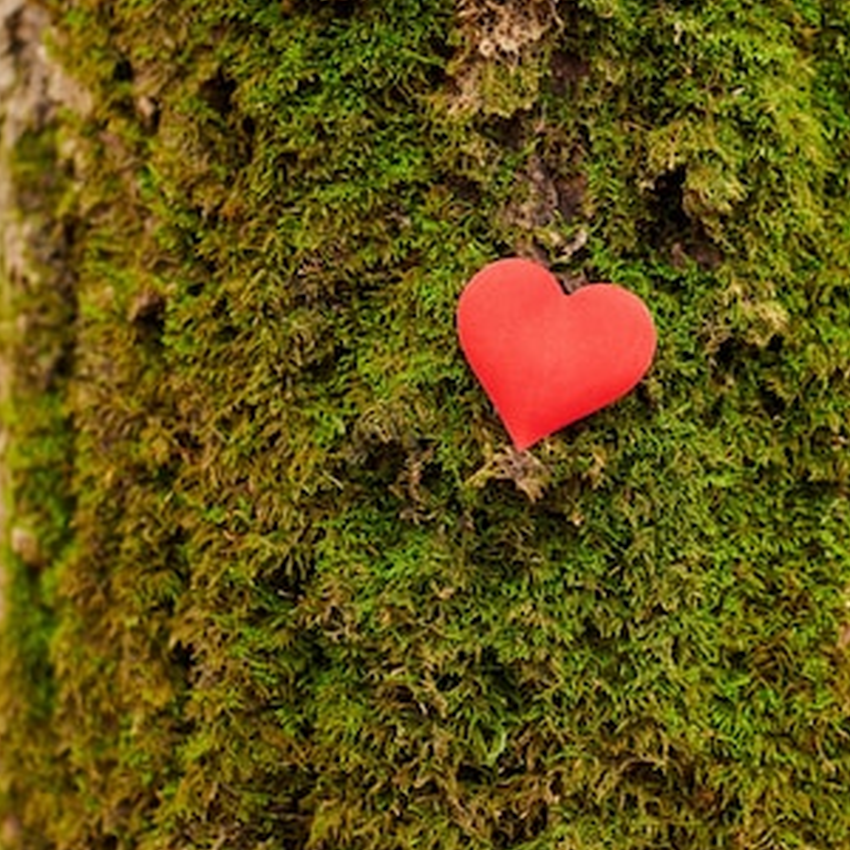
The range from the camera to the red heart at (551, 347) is 45.5 centimetres.
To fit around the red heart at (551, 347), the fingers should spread 5.0 centimetres.
